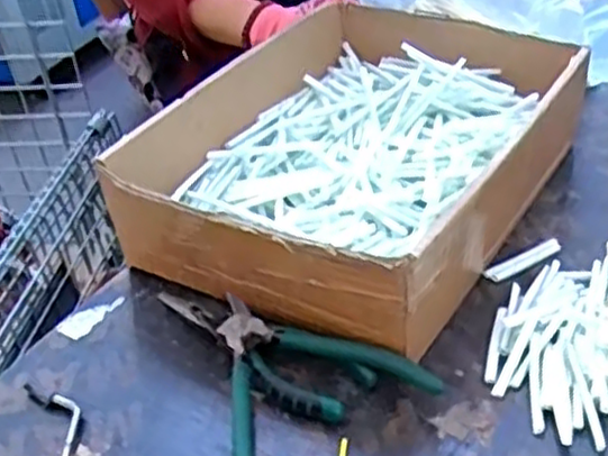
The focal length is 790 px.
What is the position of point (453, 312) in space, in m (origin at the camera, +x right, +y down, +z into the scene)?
(0.098, 0.055, 0.512)

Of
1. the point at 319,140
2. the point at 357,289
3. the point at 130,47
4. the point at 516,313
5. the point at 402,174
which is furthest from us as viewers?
the point at 130,47

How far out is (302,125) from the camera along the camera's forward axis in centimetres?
64.9

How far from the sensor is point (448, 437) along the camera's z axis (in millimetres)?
435

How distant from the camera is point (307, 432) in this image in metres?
0.45

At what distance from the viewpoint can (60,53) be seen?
1.19 m

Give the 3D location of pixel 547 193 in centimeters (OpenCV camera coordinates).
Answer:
(18.9, -2.7, 60.8)

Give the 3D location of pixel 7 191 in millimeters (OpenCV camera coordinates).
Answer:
(-494, -61, 1318)

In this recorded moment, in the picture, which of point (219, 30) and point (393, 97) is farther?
point (219, 30)

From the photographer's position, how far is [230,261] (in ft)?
1.62

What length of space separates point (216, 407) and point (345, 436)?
78 mm

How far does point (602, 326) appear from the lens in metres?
0.47

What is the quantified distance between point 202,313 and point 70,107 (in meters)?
0.84

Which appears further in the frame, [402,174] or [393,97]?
[393,97]

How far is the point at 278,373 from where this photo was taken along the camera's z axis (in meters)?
0.48

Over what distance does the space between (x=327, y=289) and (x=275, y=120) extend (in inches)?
9.12

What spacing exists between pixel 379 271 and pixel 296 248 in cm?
5.1

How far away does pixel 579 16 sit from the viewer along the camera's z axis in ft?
1.96

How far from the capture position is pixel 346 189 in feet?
1.90

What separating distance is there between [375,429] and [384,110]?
0.974 ft

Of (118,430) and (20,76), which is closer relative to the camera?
(118,430)

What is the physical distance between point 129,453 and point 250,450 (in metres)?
0.07

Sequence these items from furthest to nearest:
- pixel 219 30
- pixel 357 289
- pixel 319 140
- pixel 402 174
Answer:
pixel 219 30
pixel 319 140
pixel 402 174
pixel 357 289
